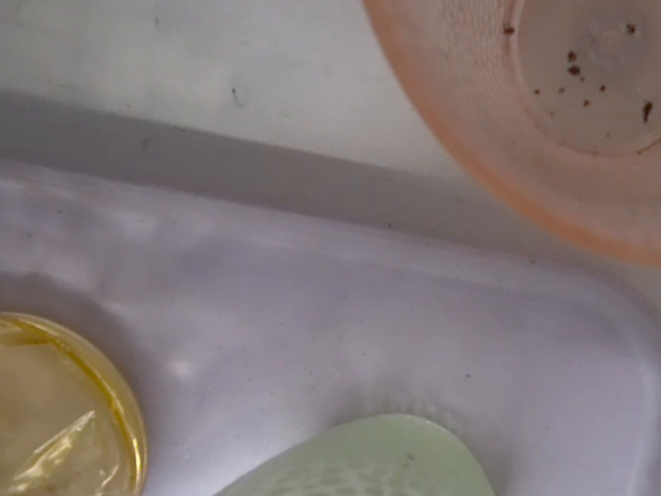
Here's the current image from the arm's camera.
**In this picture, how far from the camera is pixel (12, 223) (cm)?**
16.8 centimetres

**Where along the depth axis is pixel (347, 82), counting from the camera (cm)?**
14.3 centimetres

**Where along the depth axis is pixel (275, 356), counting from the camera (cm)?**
15.3 centimetres

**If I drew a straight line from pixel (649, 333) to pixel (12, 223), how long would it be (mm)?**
150 millimetres

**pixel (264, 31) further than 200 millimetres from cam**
no

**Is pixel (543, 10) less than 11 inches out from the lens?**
yes

